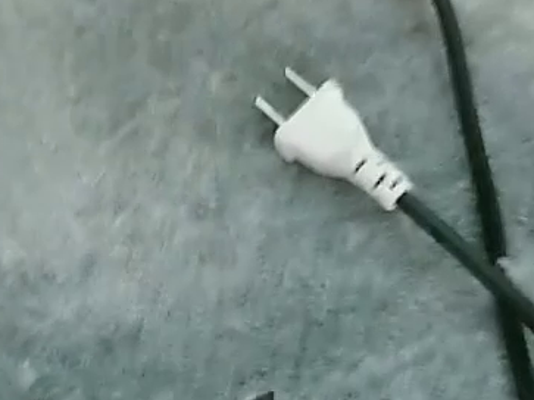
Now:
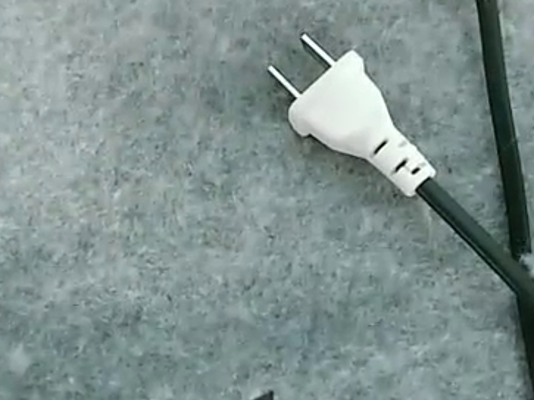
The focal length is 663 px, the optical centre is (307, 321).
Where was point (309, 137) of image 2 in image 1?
[295, 162]
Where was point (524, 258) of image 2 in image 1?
[501, 262]
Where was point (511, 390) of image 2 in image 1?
[496, 387]
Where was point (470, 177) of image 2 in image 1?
[445, 192]
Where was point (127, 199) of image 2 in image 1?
[127, 224]
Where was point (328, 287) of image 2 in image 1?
[318, 297]
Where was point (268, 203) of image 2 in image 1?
[259, 224]
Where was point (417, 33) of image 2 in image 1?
[390, 67]
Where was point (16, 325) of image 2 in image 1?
[23, 343]
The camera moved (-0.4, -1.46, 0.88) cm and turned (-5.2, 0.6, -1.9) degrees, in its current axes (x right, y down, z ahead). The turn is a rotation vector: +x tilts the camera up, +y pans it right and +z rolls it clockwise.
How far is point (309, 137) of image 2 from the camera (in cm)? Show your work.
In image 1: (295, 162)
Lens distortion: small
Without the rotation = (295, 162) rotated by (5.2, -0.6, 1.9) degrees = (294, 96)
Parallax in y = 96 - 137 = -41 px
Pixels from centre = 96 - 321 = -225 px
Depth = (focal length * move down - pixels from centre * move ahead) / parallax = (663 * (-1.46) - (-225) * 0.88) / (-41) = (-967.98 - (-198)) / (-41) = -769.98 / (-41) = 18.8 cm
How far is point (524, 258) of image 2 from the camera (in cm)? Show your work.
In image 1: (501, 262)
Lens distortion: small
Without the rotation = (501, 262) rotated by (5.2, -0.6, 1.9) degrees = (499, 207)
Parallax in y = 207 - 258 = -51 px
Pixels from centre = 207 - 321 = -114 px
Depth = (focal length * move down - pixels from centre * move ahead) / parallax = (663 * (-1.46) - (-114) * 0.88) / (-51) = (-967.98 - (-100.32)) / (-51) = -867.66 / (-51) = 17.0 cm
